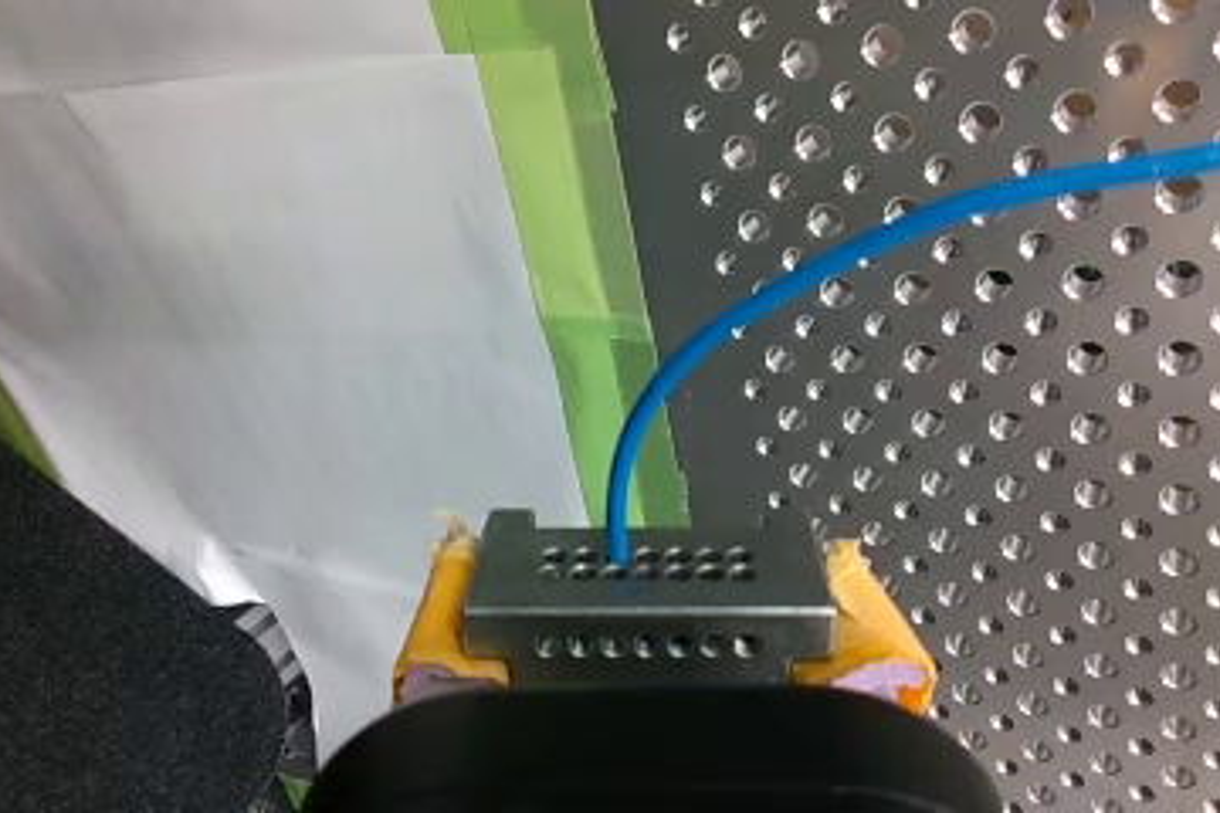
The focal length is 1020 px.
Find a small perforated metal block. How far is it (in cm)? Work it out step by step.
Position in the image: (706, 614)
Endpoints: (469, 597), (828, 597)
Span in pixels = 828 − 469 = 359 px
Physical span ≈ 4.1 cm
Depth = focal length × physical span / span in pixels = 1020 × 4.1 / 359 = 11.6 cm
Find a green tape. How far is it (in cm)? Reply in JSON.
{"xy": [530, 42], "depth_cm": 27.4}
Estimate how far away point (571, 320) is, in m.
0.32
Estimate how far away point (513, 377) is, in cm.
35.0
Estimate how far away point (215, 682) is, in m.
0.57
